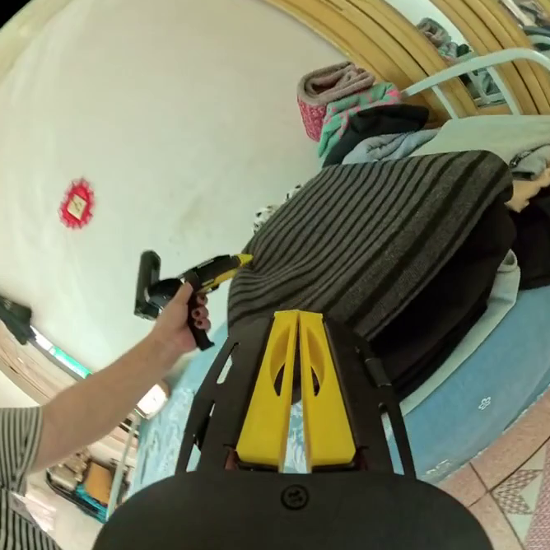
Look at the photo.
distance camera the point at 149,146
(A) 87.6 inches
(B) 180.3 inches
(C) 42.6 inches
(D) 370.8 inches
(C) 42.6 inches
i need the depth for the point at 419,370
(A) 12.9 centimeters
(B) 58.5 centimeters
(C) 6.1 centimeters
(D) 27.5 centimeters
(D) 27.5 centimeters
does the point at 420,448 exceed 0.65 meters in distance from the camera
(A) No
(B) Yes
(A) No
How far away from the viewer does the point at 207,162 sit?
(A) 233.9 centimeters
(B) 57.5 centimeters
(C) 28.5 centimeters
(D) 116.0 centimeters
(D) 116.0 centimeters
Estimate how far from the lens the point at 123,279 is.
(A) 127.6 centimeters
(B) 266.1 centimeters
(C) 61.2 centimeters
(A) 127.6 centimeters
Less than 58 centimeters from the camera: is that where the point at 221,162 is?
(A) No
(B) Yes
(A) No
